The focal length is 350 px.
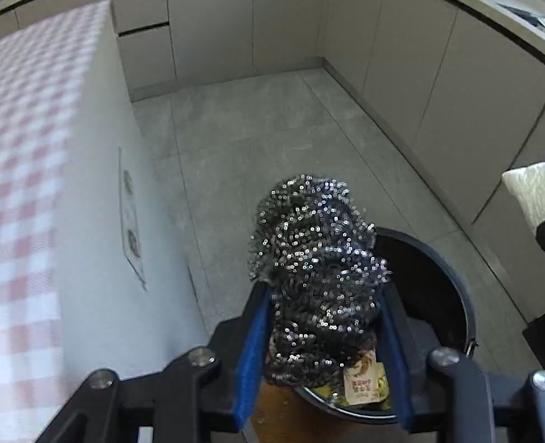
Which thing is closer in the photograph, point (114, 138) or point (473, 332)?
point (473, 332)

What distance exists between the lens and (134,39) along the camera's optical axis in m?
1.451

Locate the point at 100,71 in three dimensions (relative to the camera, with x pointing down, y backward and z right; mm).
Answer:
(-187, -374, -229)

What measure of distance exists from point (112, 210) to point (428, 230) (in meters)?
1.184

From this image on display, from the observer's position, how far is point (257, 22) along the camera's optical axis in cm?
159.0

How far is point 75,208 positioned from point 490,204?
119.7 centimetres

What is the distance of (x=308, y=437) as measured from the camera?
0.471 meters

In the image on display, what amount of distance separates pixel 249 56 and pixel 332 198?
187.3 cm

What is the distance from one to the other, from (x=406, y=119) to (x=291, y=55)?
0.860 meters

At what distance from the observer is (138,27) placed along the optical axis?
140.5 cm

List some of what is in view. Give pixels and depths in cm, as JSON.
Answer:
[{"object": "steel wool scourer", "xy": [318, 266], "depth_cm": 11.4}, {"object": "printed sachet", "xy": [363, 381], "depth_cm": 45.1}, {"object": "black trash bin", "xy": [444, 300], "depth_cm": 38.2}, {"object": "white crumpled plastic bag", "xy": [541, 191], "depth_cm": 13.9}]

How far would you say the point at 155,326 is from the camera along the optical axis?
15.60 inches

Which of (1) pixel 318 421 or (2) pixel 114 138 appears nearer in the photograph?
(2) pixel 114 138

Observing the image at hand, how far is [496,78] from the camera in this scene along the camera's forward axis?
807mm

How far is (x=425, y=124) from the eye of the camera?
1.223m

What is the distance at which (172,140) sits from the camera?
5.062ft

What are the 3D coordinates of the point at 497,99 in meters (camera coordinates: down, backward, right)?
(-0.374, -0.834, 0.680)

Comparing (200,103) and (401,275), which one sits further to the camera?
(200,103)
